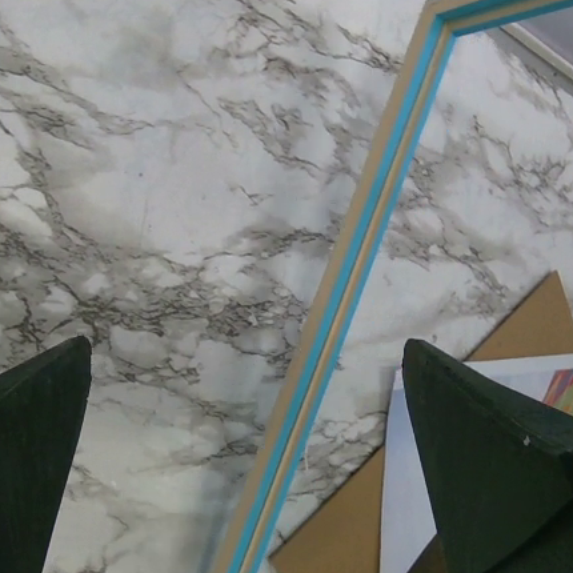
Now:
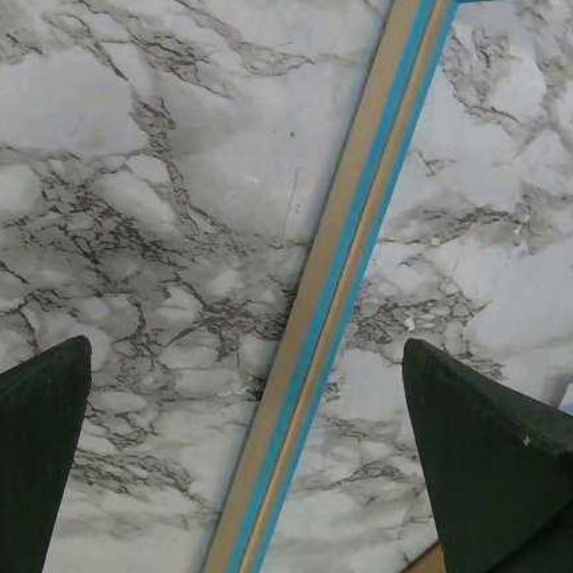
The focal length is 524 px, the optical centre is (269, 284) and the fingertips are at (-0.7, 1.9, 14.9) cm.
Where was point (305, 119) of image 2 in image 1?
[150, 164]
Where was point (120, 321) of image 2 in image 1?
[9, 312]
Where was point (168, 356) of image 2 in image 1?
[51, 342]
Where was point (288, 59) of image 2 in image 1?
[133, 123]
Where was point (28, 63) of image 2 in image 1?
out of view
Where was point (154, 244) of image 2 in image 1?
[37, 253]
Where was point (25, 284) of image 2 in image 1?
out of view
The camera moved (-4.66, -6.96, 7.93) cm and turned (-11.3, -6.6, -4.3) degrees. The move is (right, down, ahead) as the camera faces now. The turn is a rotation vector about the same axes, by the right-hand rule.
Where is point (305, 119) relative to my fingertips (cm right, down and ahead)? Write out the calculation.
In image 1: (150, 164)
Lens distortion: small
With the camera's turn undone = (150, 164) rotated by (11.3, 6.6, 4.3) degrees = (220, 45)
Parallax in x = 220 - 305 = -85 px
Pixels from centre = 220 - 269 = -49 px
Depth = (focal length * move right - pixels from centre * move ahead) / parallax = (524 * (-4.66) - (-49) * 7.93) / (-85) = (-2441.84 - (-388.57)) / (-85) = -2053.27 / (-85) = 24.2 cm
Right of the camera = (x - centre x) * depth / focal length = (305 - 269) * 24.2 / 524 = 1.7 cm
Down from the camera = (y - centre y) * depth / focal length = (119 - 284) * 24.2 / 524 = -7.6 cm
From the fingertips = (right, down, depth) - fingertips = (1.7, -7.6, 24.2) - (-0.7, 1.9, 14.9) = (2.4, -9.5, 9.3) cm
Between the fingers? no
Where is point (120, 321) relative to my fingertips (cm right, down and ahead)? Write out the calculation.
In image 1: (9, 312)
Lens distortion: small
With the camera's turn undone = (9, 312) rotated by (11.3, 6.6, 4.3) degrees = (80, 192)
Parallax in y = 192 - 321 = -129 px
Pixels from centre = 192 - 284 = -92 px
Depth = (focal length * move down - pixels from centre * move ahead) / parallax = (524 * (-6.96) - (-92) * 7.93) / (-129) = (-3647.04 - (-729.56)) / (-129) = -2917.48 / (-129) = 22.6 cm
Right of the camera = (x - centre x) * depth / focal length = (120 - 269) * 22.6 / 524 = -6.4 cm
Down from the camera = (y - centre y) * depth / focal length = (321 - 284) * 22.6 / 524 = 1.6 cm
From the fingertips = (right, down, depth) - fingertips = (-6.4, 1.6, 22.6) - (-0.7, 1.9, 14.9) = (-5.7, -0.3, 7.7) cm
Between the fingers? no
